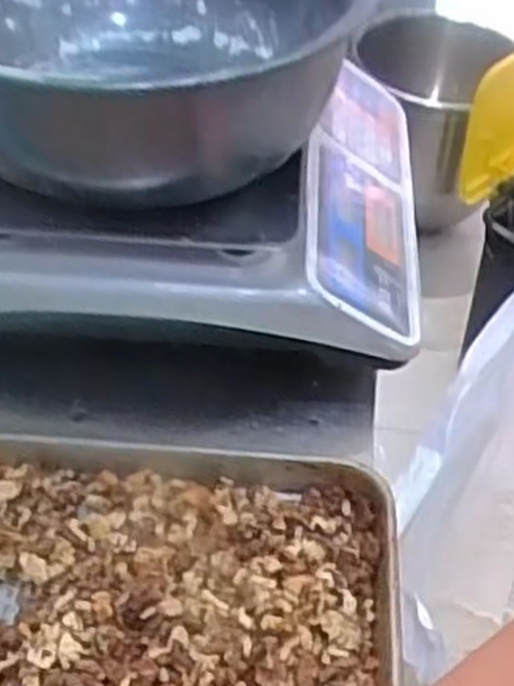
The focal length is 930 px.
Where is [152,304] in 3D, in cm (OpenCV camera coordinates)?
(-6.7, -2.2, 63.4)

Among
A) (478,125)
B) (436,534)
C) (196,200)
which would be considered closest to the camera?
(196,200)

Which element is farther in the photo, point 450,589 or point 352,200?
point 450,589

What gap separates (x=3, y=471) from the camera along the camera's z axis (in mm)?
589

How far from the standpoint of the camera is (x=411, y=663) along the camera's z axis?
24.89 inches

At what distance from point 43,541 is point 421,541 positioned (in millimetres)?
582

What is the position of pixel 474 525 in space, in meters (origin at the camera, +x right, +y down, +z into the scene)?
(0.242, 0.203, 1.007)

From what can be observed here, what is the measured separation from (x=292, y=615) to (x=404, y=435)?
1193 millimetres

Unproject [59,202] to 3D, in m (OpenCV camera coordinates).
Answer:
(-0.116, -0.080, 0.601)

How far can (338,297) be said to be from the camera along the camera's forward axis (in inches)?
24.46

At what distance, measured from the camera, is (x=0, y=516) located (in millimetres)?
569

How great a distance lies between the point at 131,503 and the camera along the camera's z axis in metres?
0.579

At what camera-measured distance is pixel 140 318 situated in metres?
0.643

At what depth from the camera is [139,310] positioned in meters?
0.638

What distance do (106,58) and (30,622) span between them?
430 mm

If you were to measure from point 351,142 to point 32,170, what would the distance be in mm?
274

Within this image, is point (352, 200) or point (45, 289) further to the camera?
point (352, 200)

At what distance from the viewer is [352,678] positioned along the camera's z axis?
0.496 metres

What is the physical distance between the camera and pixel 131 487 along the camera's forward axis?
58.5 cm

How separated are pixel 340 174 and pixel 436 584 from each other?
58.3cm

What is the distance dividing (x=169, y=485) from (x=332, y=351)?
14.8 centimetres

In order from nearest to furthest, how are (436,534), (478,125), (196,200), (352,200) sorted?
(196,200)
(352,200)
(436,534)
(478,125)

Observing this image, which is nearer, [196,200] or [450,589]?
[196,200]
